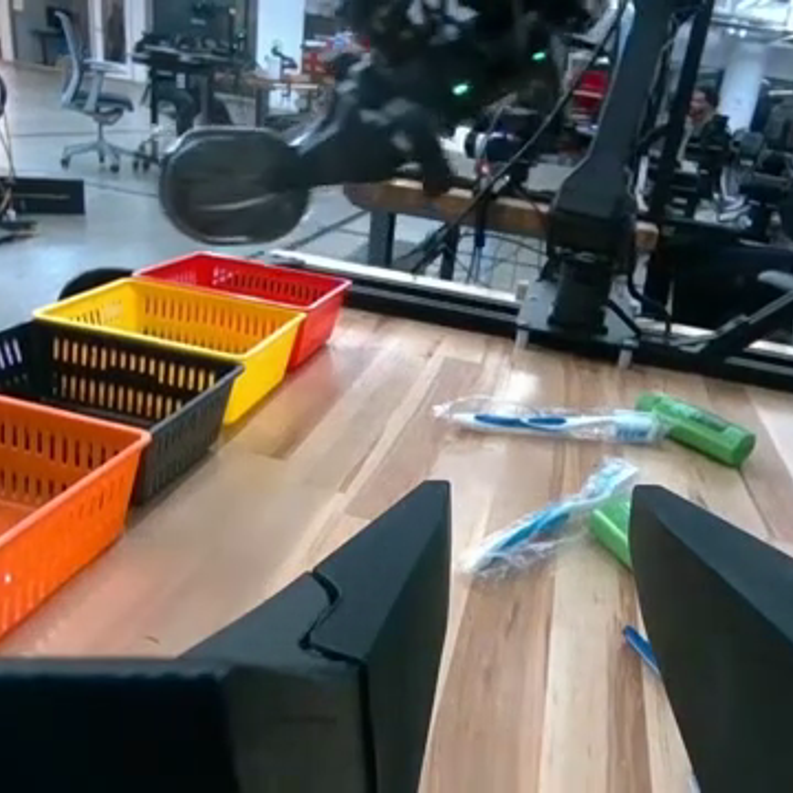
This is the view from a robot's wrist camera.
1. How far left/right must the TCP travel to sit in line with the dark disc?
Left by 18 cm
2. how far to the black bin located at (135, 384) from the fingertips
43 cm
3. If we only count the gripper's forward direction, how far is the dark disc from the fingertips?
39 cm
4. In the end effector frame, what up/down move lines me up with the dark disc?
Up by 2 cm
